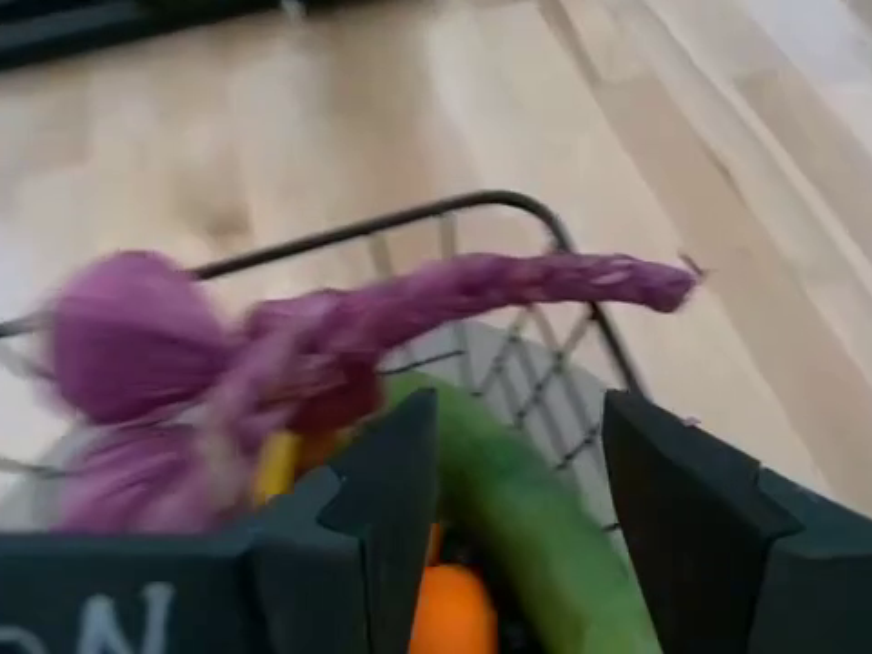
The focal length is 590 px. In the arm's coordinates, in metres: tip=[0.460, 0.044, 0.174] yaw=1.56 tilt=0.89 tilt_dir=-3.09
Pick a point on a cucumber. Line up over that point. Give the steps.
Cucumber: at (525, 518)
Going straight down, the gripper lands at: (521, 528)
Offset right in the image ≈ 0.002 m
Offset up in the image ≈ 0.004 m
Image right, in the arm's axes = (cos(yaw), sin(yaw)) = (cos(1.56), sin(1.56)) = (0.011, 1.000)
Image up, in the arm's axes = (-sin(yaw), cos(yaw)) = (-1.000, 0.011)
Move = offset right · image right + offset up · image up = 0.002 · (0.011, 1.000) + 0.004 · (-1.000, 0.011) = (-0.004, 0.002) m
Target = tip + move = (0.460, 0.044) + (-0.004, 0.002) = (0.456, 0.046) m
Length of the move = √((-0.004)² + 0.002²) = 0.004 m
Already lined up (within 0.02 m)? 0.004 < 0.02, so yes
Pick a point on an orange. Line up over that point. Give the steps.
Orange: at (455, 609)
Going straight down, the gripper lands at: (521, 528)
Offset right in the image ≈ -0.020 m
Offset up in the image ≈ -0.025 m
Image right, in the arm's axes = (cos(yaw), sin(yaw)) = (cos(1.56), sin(1.56)) = (0.011, 1.000)
Image up, in the arm's axes = (-sin(yaw), cos(yaw)) = (-1.000, 0.011)
Move = offset right · image right + offset up · image up = -0.020 · (0.011, 1.000) + (-0.025) · (-1.000, 0.011) = (0.025, -0.020) m
Target = tip + move = (0.460, 0.044) + (0.025, -0.020) = (0.485, 0.024) m
Length of the move = √(0.025² + (-0.020)²) = 0.032 m
Already lined up (within 0.02 m)? 0.032 ≥ 0.02, so no
